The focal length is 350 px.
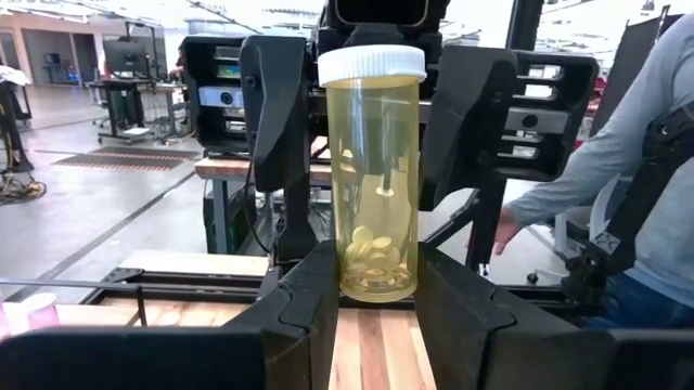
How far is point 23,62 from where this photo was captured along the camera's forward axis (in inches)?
191.46

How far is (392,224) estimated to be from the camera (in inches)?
3.88

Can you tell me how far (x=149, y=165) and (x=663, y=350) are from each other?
4.929 metres

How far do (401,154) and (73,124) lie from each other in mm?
6757

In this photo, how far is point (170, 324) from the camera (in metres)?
0.626

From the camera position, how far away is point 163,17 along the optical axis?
4.913 metres

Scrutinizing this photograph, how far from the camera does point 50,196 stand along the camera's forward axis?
10.455 feet

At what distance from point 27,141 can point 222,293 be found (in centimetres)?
576.1

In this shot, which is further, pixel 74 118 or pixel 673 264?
pixel 74 118

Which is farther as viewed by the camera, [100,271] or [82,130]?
[82,130]

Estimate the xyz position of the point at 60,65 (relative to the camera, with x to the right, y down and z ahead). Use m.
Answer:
(-4.167, -1.910, 5.009)

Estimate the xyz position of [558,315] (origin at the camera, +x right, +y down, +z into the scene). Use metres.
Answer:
(0.424, 0.238, 0.702)

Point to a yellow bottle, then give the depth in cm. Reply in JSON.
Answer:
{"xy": [374, 179], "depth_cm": 9.7}

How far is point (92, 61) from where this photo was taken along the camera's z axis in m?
5.093

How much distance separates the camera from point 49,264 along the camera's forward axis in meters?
2.218

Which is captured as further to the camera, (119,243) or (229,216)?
(119,243)

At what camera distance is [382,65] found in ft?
0.292

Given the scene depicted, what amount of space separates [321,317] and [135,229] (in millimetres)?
3140
